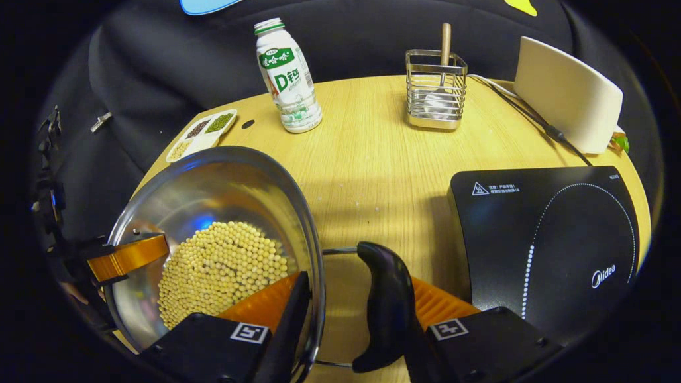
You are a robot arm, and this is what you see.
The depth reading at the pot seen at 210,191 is 19.9cm.
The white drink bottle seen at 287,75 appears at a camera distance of 22.6cm.
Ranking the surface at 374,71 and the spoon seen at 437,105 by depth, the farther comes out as the surface at 374,71.
